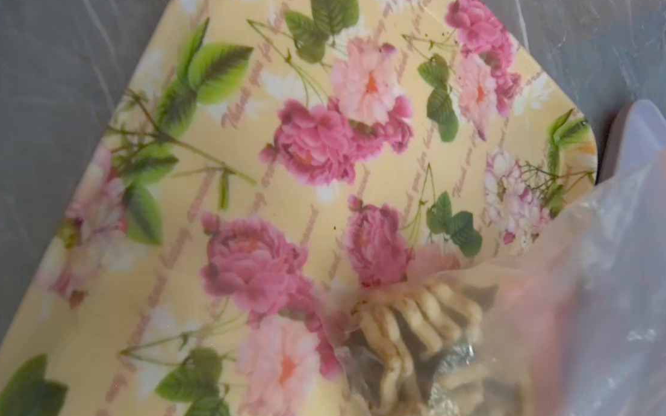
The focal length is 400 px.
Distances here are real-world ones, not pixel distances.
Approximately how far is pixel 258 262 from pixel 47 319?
57mm

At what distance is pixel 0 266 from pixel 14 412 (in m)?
0.035

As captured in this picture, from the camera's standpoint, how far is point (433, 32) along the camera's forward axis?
0.187 metres

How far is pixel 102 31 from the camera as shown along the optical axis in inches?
5.06

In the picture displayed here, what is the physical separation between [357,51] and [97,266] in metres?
0.115

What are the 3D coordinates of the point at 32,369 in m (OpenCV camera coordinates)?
(-0.074, 0.038, 0.104)

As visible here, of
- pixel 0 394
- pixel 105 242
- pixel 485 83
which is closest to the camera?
pixel 0 394

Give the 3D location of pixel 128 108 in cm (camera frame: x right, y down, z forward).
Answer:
(-5.3, -2.4, 11.3)

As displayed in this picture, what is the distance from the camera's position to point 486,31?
0.191 m

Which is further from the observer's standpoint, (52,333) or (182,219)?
(182,219)

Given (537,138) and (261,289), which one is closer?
(261,289)

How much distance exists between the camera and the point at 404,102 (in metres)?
0.175

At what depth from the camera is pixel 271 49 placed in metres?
0.149

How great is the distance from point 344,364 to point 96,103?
0.111 metres

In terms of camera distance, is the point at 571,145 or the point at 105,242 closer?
the point at 105,242

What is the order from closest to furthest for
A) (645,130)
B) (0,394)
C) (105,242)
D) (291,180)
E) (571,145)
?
(0,394) → (105,242) → (291,180) → (571,145) → (645,130)

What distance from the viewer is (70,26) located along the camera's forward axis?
0.125 meters

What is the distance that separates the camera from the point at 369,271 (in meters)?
0.158

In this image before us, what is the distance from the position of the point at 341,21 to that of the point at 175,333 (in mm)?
122

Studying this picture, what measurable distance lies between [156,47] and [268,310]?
0.262 feet

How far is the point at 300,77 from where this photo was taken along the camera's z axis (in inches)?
6.02

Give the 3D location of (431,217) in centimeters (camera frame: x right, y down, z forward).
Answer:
(4.4, 0.4, 17.6)

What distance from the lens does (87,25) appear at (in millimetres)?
127
